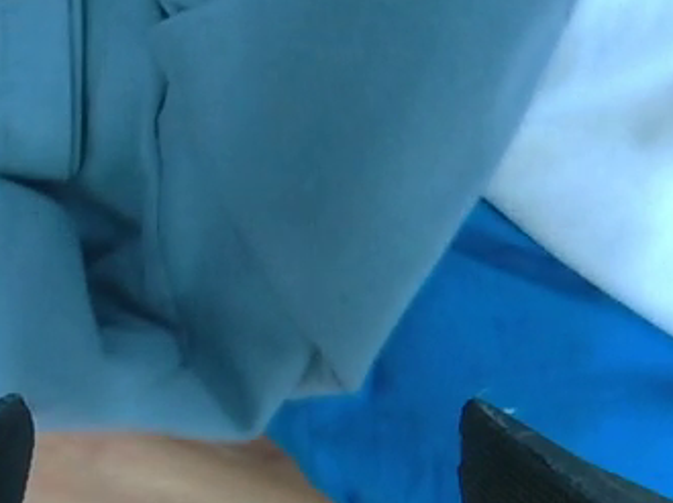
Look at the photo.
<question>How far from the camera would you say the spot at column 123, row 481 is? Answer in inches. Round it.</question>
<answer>11 inches.</answer>
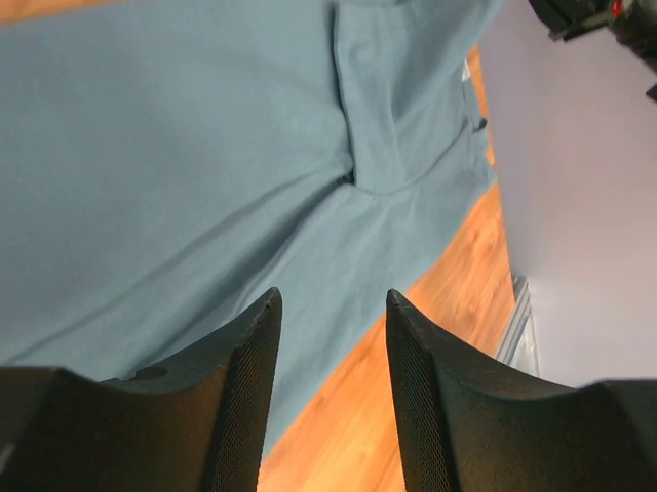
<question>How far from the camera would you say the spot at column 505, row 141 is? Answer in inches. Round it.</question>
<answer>23 inches.</answer>
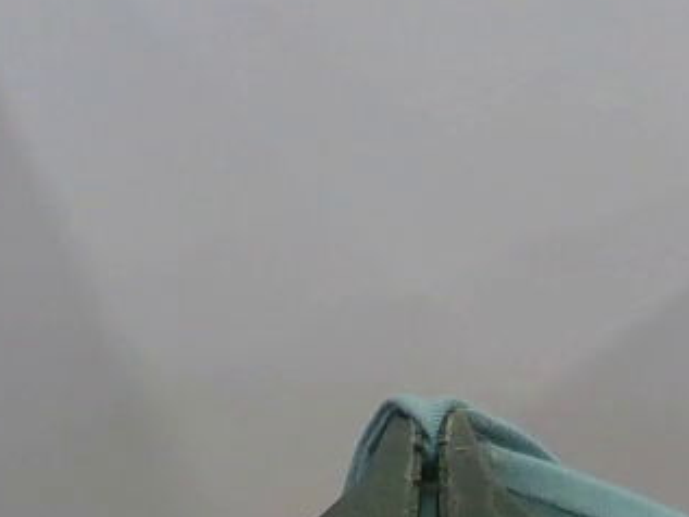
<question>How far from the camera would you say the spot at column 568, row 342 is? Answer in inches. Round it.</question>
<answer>36 inches.</answer>
